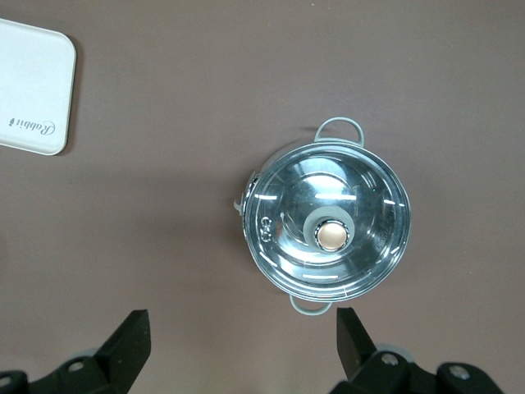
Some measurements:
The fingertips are 0.44m off the table.
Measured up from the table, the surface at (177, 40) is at 0.00m.
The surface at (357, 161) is 0.12m above the table.
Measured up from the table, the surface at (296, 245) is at 0.07m.
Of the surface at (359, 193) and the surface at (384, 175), the surface at (359, 193) is lower.
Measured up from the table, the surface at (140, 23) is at 0.00m.
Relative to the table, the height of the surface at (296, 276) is 0.10m.
